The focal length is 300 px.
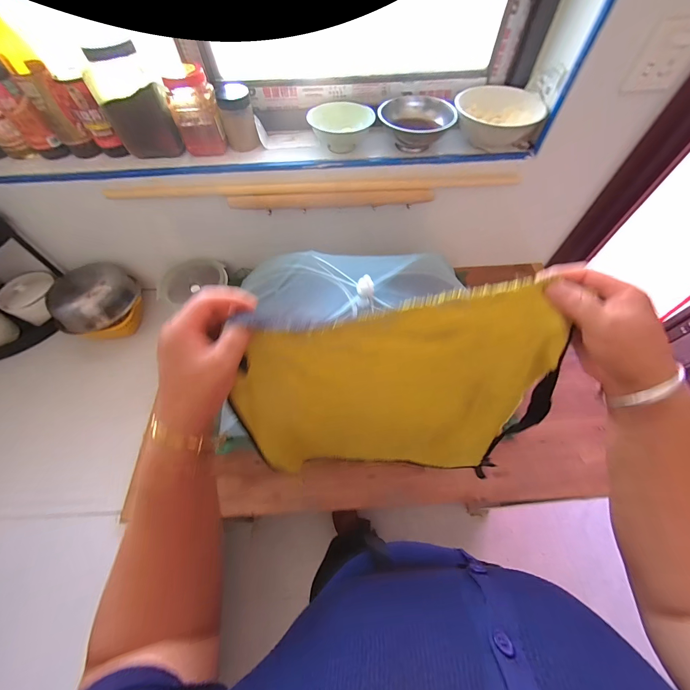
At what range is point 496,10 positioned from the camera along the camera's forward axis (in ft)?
1.770

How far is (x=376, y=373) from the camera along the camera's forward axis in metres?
0.299

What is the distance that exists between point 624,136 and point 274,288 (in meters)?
0.746

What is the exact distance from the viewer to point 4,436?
0.814 meters

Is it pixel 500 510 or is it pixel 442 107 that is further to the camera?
pixel 500 510

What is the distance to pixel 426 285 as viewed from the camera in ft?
2.408

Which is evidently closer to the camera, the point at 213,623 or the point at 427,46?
the point at 213,623

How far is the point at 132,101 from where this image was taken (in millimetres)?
525

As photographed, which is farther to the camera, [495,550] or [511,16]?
[495,550]

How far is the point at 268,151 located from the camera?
614 mm

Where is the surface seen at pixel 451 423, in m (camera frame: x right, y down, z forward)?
(0.127, 0.094, 0.353)

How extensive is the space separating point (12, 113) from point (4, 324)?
49.9 centimetres

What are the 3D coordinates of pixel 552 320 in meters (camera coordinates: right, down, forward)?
(0.191, -0.022, 0.272)

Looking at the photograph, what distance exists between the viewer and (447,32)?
59.3 cm

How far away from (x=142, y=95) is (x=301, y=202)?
0.317 meters

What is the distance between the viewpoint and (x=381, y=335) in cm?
27.7

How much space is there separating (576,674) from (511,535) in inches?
46.08

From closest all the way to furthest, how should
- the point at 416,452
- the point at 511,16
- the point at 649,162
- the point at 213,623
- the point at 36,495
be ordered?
1. the point at 213,623
2. the point at 416,452
3. the point at 511,16
4. the point at 649,162
5. the point at 36,495

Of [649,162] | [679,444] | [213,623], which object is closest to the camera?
[679,444]

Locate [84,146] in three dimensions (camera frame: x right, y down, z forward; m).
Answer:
(-0.529, -0.402, 0.599)

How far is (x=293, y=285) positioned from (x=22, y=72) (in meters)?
0.586

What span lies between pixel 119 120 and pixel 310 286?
0.464 metres

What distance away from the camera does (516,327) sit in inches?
10.93
